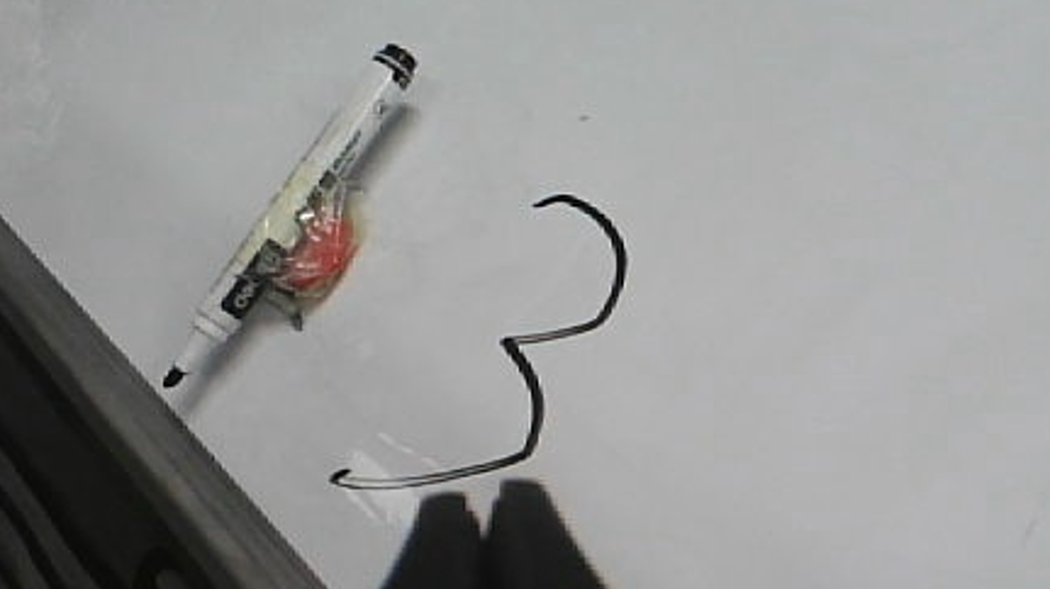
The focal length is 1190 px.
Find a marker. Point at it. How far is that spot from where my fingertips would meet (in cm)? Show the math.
Where the fingertips would meet: pixel (496, 575), depth ≈ 11.7 cm
Marker: pixel (352, 130), depth ≈ 40.8 cm
Forward = object depth − fingertip depth = 40.8 − 11.7 = 29.1 cm
Right of the fingertips ≈ -4.8 cm
Down from the fingertips ≈ -7.4 cm
Distance = √(forward² + right² + down²) = √(29.1² + (-4.8)² + (-7.4)²) = 30.4 cm
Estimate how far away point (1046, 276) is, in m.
0.302
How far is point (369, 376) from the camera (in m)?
0.382
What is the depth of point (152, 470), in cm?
39.7
